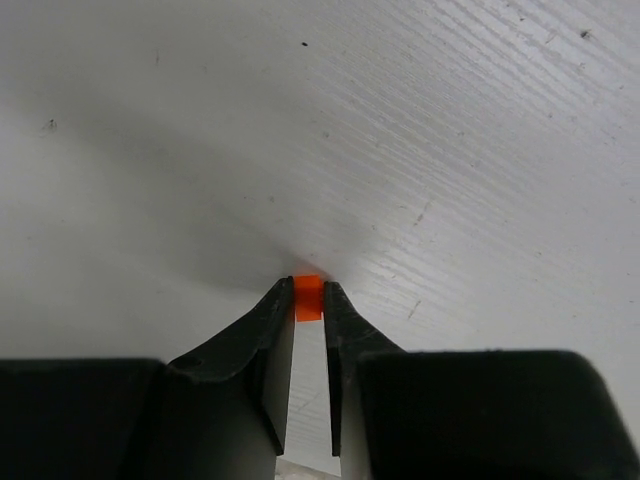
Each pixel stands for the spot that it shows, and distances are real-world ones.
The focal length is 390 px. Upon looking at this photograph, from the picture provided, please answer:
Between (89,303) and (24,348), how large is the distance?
0.128ft

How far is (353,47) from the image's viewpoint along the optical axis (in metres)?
0.113

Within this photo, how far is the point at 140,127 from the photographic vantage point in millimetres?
121

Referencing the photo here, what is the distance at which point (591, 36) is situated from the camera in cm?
11.3

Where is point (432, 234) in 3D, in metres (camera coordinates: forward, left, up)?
(0.141, -0.040, 0.004)

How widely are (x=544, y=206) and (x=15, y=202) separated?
0.183 metres

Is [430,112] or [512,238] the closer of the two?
[430,112]

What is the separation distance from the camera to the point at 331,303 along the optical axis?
11.5 cm

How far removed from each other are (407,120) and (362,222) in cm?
3.7

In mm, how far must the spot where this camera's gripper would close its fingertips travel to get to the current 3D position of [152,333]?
67

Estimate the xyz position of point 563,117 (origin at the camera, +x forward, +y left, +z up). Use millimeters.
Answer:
(124, -77, 41)

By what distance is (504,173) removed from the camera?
0.432 feet

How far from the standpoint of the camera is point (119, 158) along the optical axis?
12.5 centimetres

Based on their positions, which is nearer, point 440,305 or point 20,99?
point 20,99

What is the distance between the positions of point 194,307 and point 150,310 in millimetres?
17

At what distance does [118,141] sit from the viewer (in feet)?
0.402

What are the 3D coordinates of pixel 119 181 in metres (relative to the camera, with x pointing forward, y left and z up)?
(0.129, 0.067, 0.021)

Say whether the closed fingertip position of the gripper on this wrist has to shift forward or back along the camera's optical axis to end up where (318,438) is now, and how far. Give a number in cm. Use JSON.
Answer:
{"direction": "forward", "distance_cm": 4.1}

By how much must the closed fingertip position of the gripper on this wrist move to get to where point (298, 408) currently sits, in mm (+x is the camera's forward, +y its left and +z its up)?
(31, 5, -59)

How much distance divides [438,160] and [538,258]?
0.190 feet

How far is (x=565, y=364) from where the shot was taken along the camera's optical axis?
3.3 centimetres

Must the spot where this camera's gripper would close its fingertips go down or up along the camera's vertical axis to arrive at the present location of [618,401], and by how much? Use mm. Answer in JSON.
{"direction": "down", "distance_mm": 58}

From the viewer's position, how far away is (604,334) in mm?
166

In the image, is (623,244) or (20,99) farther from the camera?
(623,244)

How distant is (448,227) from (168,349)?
12.2cm
